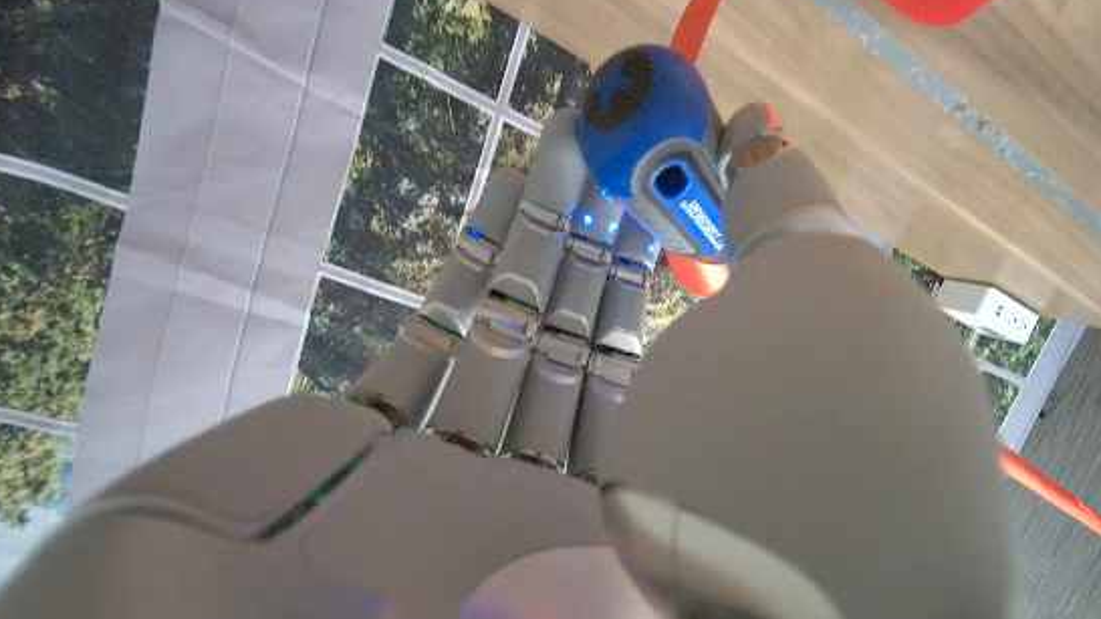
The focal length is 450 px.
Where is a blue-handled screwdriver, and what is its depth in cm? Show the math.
Location: (650, 144)
Endpoints: (593, 176), (717, 142)
Size in the image = sqrt((717 - 593)^2 + (176 - 142)^2) = 129 px
Physical size: about 2.9 cm
Distance from the camera = focal length * physical size / size in the image = 450 * 2.9 / 129 = 10.1 cm
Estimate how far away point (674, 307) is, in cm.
56.5
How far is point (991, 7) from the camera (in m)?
0.23
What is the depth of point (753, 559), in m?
0.05
